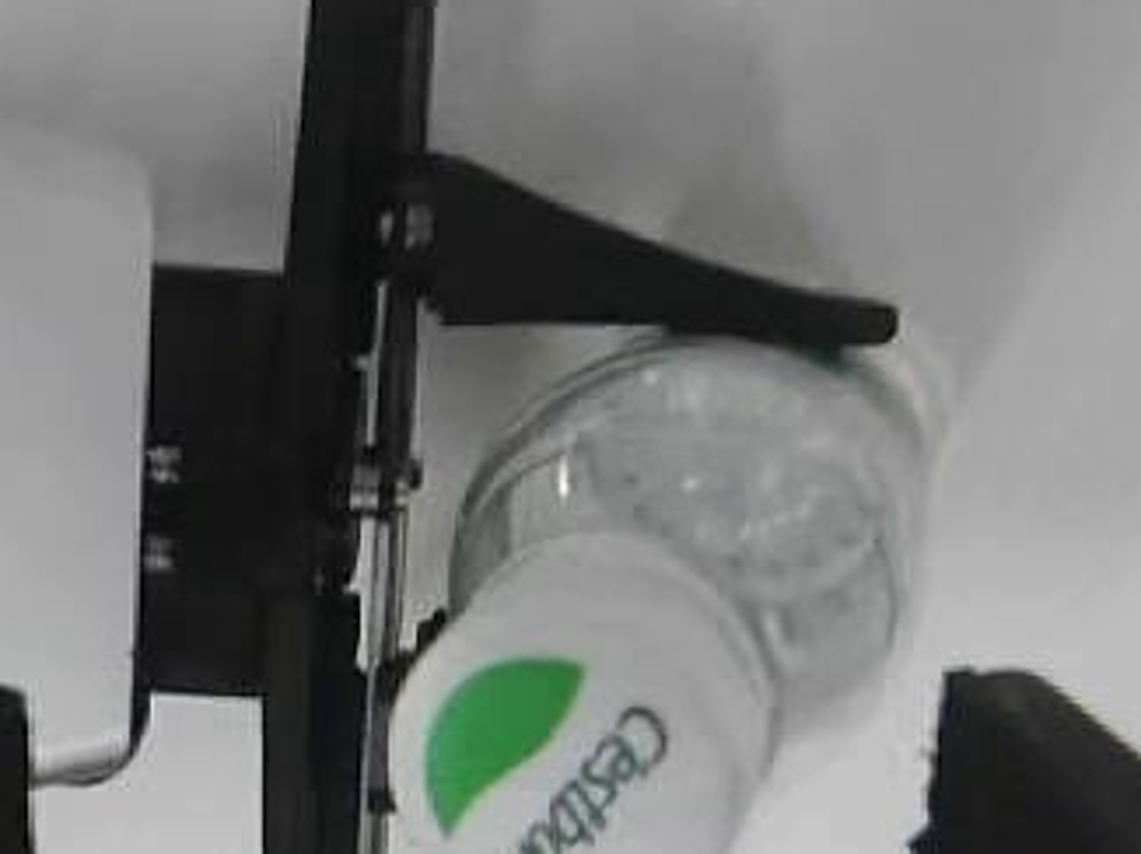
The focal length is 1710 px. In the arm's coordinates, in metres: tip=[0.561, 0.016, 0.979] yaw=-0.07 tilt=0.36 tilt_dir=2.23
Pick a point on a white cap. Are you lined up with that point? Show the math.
White cap: at (582, 729)
Where the gripper would land: (558, 688)
Error right in the picture ≈ 0.002 m
Error up in the picture ≈ -0.003 m
Picture right, in the arm's axes = (cos(yaw), sin(yaw)) = (cos(-0.07), sin(-0.07)) = (0.998, -0.070)
Picture up, in the arm's axes = (-sin(yaw), cos(yaw)) = (0.070, 0.998)
Move = error right × picture right + error up × picture up = 0.002 × (0.998, -0.070) + (-0.003) × (0.070, 0.998) = (0.002, -0.003) m
Goal = tip + move = (0.561, 0.016) + (0.002, -0.003) = (0.563, 0.013) m
Length of the move = √(0.002² + (-0.003)²) = 0.004 m
Lined up (within 0.02 m)? 0.004 < 0.02, so yes
